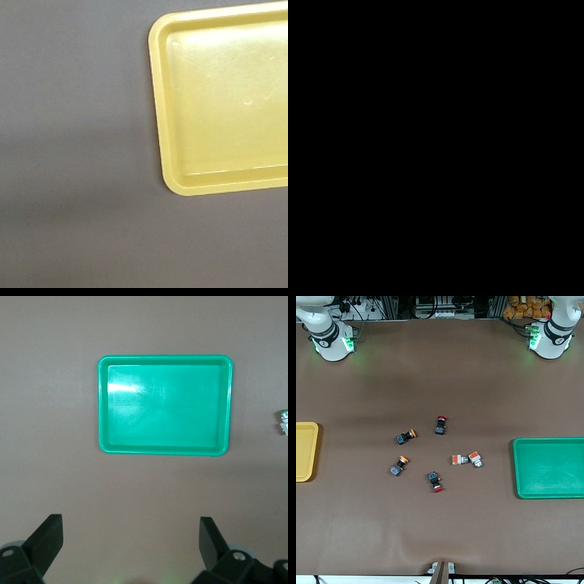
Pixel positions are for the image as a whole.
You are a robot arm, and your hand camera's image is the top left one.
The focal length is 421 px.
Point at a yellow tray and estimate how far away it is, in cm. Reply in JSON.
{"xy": [272, 92], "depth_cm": 62.1}
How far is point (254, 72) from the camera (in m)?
0.615
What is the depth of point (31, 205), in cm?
66.6
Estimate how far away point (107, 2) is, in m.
0.597
